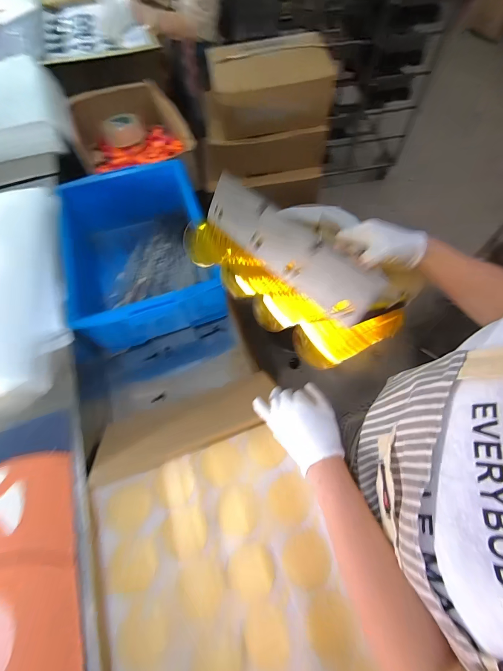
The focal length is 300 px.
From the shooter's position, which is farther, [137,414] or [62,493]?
[137,414]

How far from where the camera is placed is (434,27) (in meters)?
1.317

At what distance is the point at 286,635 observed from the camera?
36.9 cm

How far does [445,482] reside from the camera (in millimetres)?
210

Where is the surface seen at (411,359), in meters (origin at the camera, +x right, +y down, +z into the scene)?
(0.740, 0.110, 1.348)

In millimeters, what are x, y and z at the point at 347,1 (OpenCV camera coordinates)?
(471, -1639, 1436)

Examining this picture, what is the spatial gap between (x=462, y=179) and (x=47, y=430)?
2652 mm

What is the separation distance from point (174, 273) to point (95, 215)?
26.5 cm

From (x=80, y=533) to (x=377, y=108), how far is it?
218.5 centimetres

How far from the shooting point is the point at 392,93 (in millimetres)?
1549

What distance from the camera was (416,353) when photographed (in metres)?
1.364

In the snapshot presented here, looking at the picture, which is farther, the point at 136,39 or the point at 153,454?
the point at 136,39

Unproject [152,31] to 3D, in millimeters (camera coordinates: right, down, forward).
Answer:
(-320, -987, 959)

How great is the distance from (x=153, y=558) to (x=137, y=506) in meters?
0.070

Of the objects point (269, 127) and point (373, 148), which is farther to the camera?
point (373, 148)

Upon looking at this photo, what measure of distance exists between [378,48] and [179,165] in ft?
4.359

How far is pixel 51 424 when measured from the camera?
0.471 metres

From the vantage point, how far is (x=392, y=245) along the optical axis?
1.357 ft

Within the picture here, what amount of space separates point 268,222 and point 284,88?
0.859 m

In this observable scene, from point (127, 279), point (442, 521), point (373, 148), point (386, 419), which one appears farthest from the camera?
point (373, 148)

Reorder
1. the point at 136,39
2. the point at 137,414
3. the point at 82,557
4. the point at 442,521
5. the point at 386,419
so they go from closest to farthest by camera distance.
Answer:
the point at 442,521 < the point at 386,419 < the point at 82,557 < the point at 137,414 < the point at 136,39

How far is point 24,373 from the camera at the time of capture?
1.629 feet

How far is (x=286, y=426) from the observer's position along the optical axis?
1.369 ft
